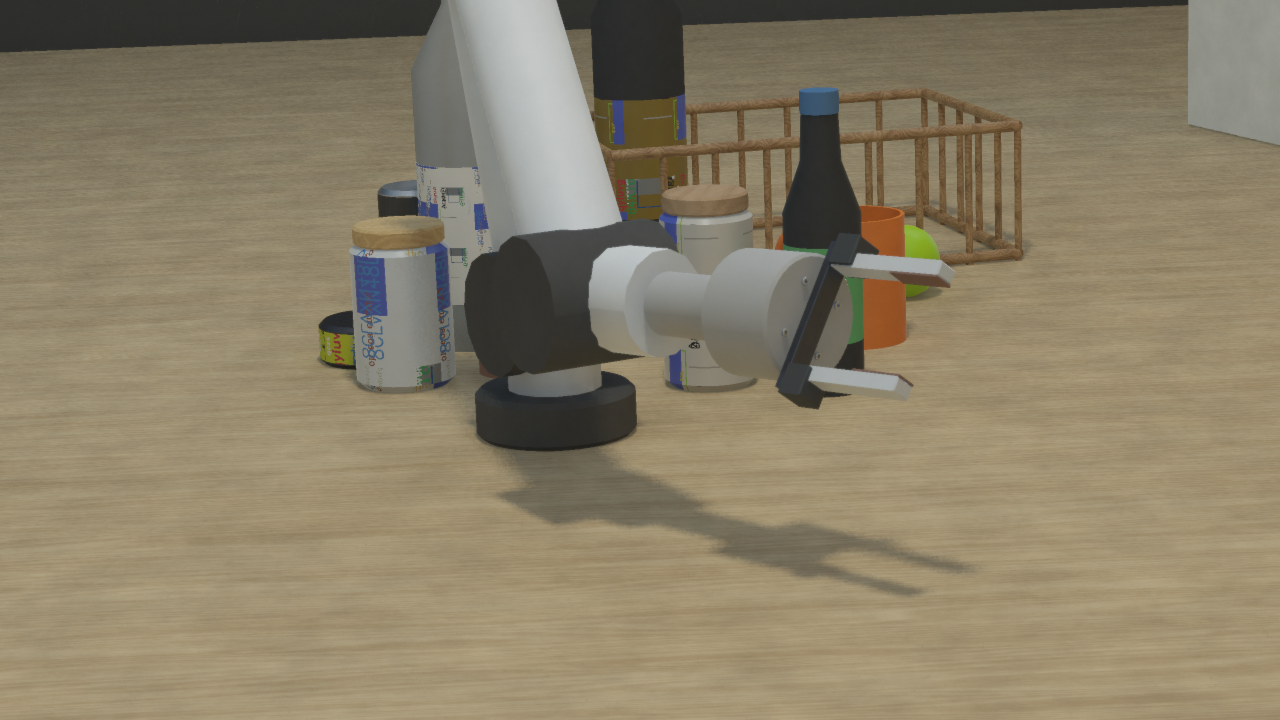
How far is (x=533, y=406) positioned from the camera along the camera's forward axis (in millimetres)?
2012

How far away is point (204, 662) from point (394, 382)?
637 mm

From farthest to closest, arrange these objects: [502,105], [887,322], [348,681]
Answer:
[887,322] > [502,105] > [348,681]

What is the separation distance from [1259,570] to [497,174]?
2.099 feet

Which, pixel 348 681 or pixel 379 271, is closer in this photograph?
pixel 348 681

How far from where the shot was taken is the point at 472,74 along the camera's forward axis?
2.035m

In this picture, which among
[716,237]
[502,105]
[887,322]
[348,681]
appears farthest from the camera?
[887,322]

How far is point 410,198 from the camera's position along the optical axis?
7.910ft

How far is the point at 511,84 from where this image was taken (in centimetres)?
191.2

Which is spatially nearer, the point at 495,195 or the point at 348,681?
the point at 348,681

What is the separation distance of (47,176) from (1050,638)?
2069mm

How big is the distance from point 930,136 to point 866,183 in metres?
0.073

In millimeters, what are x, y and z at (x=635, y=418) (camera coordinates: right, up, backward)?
(-3, -43, -2060)

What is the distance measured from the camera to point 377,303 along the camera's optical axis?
7.201 ft

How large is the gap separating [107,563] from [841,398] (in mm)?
612

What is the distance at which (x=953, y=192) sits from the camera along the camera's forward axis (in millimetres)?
3023

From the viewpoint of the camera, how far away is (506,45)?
1933mm

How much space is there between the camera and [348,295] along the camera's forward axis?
2601mm

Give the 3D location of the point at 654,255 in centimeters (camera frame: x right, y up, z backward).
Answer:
(0.9, 6.6, -177.8)

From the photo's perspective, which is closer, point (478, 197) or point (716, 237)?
point (716, 237)

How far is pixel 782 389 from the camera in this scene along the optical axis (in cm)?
166.9

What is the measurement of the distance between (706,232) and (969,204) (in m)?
0.539

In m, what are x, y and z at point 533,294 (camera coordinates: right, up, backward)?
(-0.068, 0.042, -1.799)
